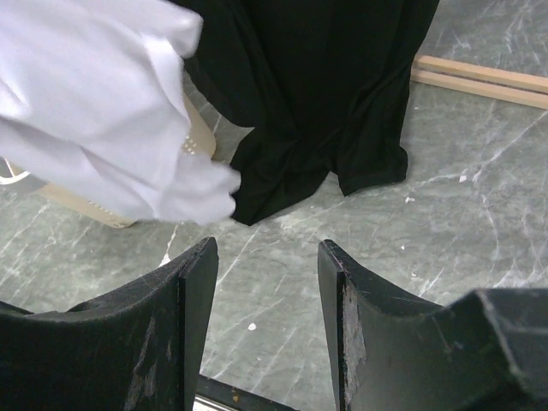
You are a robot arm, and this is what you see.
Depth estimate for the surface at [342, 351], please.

About 9.3 centimetres.

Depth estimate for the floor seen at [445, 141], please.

About 46.8 centimetres.

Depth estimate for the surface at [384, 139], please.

About 46.5 centimetres.

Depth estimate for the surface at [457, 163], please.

About 44.9 centimetres.

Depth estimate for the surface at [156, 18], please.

About 25.5 centimetres.

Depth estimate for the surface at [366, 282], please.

About 9.2 centimetres.

